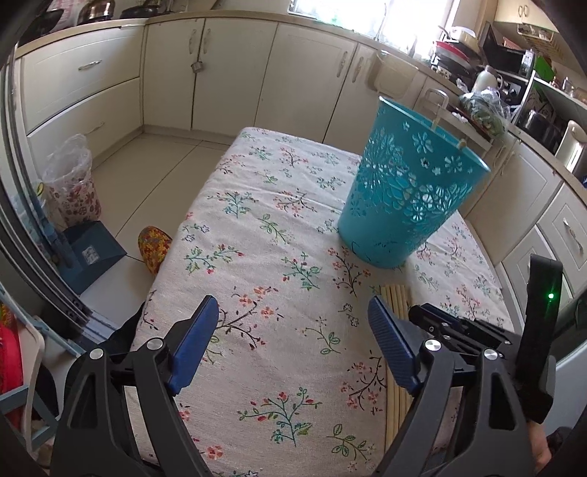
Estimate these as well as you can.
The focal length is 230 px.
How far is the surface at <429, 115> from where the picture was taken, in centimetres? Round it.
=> ~75 centimetres.
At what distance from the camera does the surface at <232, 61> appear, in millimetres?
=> ~809 millimetres.
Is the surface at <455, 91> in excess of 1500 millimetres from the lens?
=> No.
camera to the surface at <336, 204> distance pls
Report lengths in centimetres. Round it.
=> ~30 centimetres.
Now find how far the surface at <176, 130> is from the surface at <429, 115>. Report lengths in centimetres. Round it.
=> ~133 centimetres.
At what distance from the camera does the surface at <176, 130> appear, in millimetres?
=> ~1095 millimetres.
